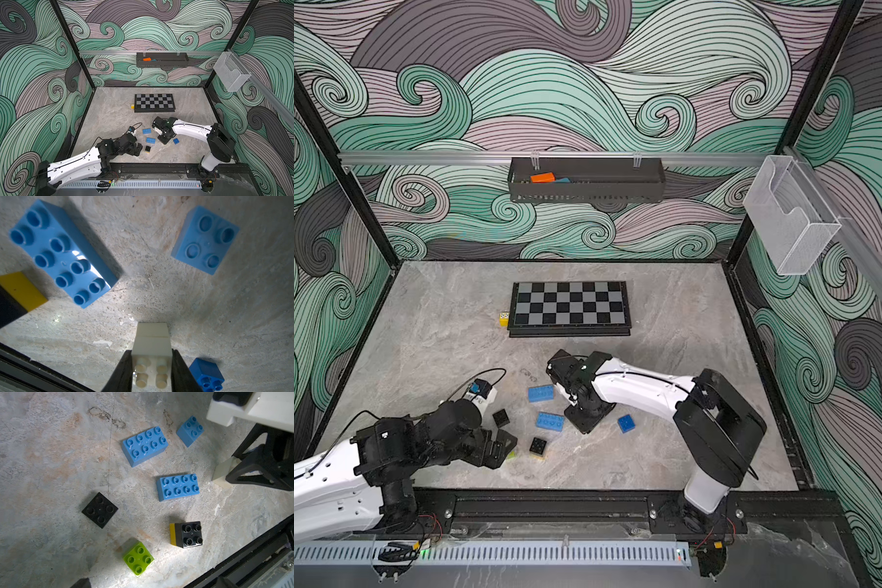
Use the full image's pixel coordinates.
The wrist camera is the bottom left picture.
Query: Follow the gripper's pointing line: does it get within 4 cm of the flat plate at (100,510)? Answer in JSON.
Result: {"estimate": false}
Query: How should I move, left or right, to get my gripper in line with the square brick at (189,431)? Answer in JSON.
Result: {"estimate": "right"}
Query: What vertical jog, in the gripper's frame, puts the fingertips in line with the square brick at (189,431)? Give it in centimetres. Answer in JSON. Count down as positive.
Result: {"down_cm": -9.7}
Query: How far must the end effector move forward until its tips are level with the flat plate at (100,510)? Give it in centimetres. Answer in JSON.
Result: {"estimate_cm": 8.5}
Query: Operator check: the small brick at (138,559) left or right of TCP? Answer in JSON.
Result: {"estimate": "left"}
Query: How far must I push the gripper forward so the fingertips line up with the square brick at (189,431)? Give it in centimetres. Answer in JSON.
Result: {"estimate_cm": 18.9}
